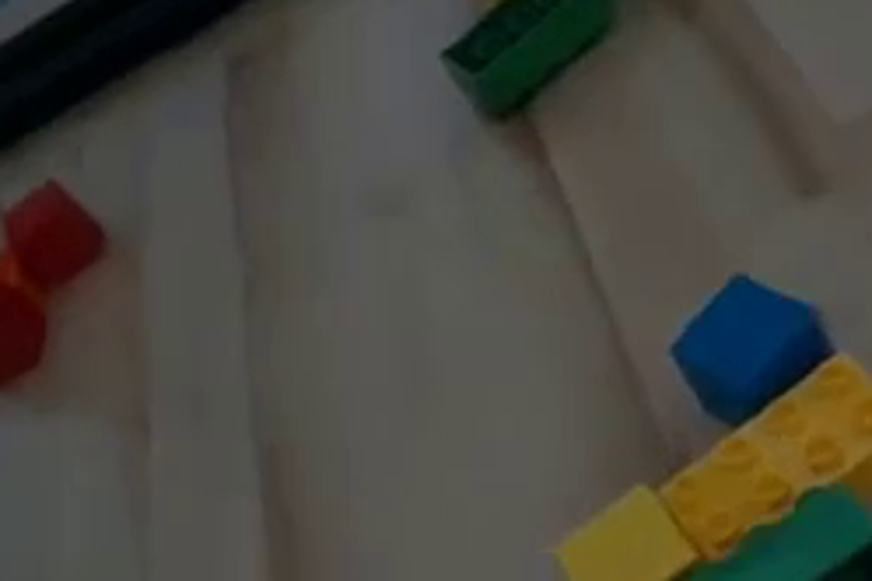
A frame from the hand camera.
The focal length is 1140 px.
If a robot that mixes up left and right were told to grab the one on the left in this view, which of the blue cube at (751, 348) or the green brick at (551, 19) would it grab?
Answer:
The blue cube
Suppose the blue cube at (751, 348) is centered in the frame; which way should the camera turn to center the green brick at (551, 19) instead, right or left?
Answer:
Left
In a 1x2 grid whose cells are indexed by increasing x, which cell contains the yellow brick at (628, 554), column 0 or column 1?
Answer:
Column 1
